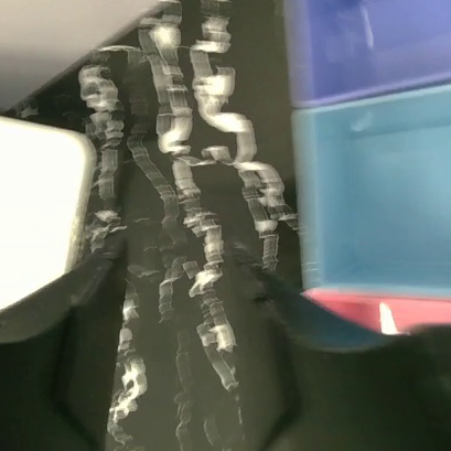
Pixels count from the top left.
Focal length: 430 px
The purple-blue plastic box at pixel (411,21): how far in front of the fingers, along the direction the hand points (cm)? 12.3
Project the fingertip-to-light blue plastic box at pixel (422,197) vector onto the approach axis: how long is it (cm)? 5.1
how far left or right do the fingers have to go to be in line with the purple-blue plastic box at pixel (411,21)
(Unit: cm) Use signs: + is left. -11.8
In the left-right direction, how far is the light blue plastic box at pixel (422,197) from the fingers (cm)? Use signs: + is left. -12.0
